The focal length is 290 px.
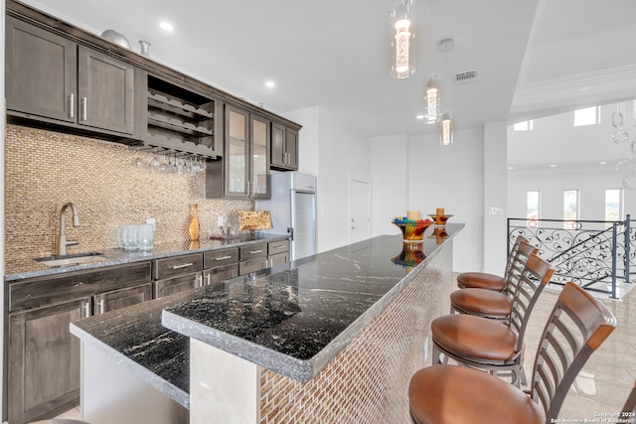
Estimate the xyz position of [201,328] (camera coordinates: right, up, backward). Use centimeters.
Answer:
(-22, -21, -53)

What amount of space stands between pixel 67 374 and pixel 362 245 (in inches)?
78.7

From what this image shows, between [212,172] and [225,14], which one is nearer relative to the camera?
[225,14]

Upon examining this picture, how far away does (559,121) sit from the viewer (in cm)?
898

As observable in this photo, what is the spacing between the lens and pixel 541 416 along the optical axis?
880 mm

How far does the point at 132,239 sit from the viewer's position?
7.97 ft

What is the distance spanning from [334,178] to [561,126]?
8724 mm

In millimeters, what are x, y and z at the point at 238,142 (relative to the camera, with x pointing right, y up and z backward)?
(-933, 811, -3367)

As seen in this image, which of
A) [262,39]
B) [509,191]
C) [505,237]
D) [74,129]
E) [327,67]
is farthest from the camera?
[509,191]

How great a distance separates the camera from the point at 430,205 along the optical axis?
582 centimetres

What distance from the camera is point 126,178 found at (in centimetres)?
263

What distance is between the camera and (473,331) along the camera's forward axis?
4.61 ft

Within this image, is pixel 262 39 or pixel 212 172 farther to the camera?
pixel 212 172

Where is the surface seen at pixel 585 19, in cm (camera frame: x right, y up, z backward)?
(260, 188, -281)

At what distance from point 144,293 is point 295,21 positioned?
2.43 metres

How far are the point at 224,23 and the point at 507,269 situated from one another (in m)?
3.07

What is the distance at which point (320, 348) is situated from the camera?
0.47 metres

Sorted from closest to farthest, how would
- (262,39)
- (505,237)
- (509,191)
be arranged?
(262,39) < (505,237) < (509,191)

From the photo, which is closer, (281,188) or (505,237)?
(281,188)

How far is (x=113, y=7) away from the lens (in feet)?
7.06

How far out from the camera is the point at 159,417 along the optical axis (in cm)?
76

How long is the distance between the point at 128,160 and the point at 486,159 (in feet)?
17.2

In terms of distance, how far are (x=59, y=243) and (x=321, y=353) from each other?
2518 millimetres
